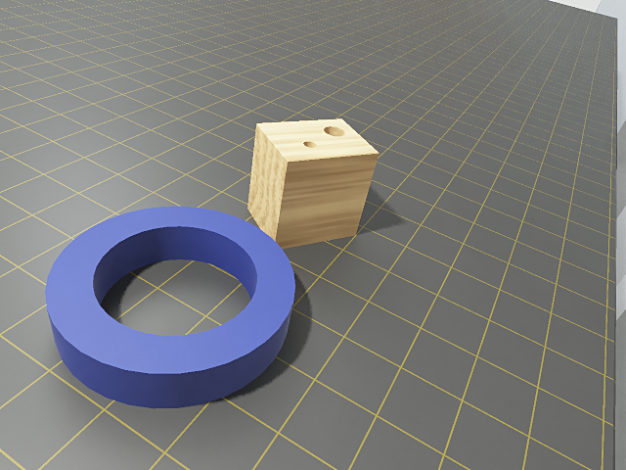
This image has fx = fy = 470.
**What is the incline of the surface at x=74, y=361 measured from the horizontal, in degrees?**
roughly 90°

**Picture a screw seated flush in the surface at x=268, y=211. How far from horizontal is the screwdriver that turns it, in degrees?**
roughly 0°

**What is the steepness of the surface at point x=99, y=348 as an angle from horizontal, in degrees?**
roughly 0°

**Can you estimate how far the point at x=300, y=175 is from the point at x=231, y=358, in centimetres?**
roughly 11.3cm

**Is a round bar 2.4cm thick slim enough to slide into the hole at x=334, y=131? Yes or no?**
no

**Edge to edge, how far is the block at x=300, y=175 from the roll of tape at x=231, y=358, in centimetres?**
roughly 1.5cm

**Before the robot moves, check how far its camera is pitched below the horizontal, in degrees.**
roughly 37°

